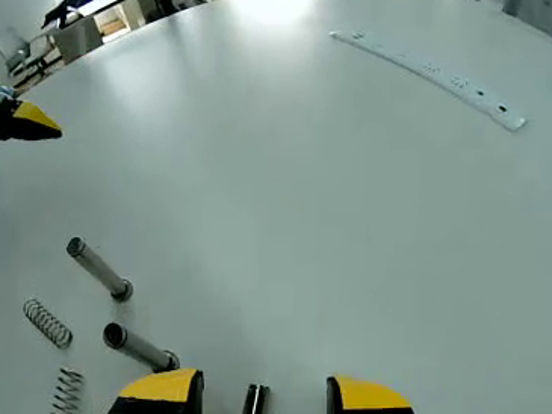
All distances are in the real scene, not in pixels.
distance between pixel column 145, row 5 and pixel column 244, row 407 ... 264.5 cm.
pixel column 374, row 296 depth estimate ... 17.7 cm.
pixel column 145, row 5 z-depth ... 196.0 cm.
